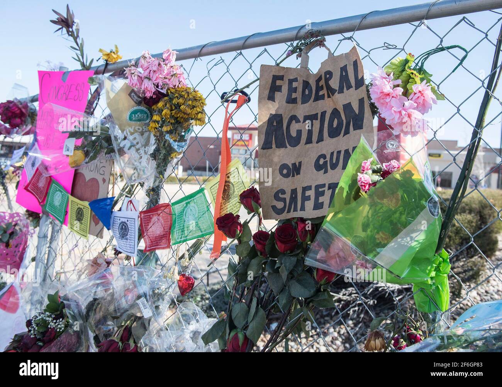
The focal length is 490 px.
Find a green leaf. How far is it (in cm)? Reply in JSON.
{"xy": [256, 326], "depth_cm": 122.0}
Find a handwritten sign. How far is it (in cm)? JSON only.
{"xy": [309, 132], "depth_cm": 122.8}
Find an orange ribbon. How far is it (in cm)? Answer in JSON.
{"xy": [223, 174], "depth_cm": 137.7}
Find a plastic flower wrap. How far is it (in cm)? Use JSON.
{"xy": [386, 226], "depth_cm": 99.6}
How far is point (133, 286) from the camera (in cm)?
159.6
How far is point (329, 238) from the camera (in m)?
1.047
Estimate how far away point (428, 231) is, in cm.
97.3
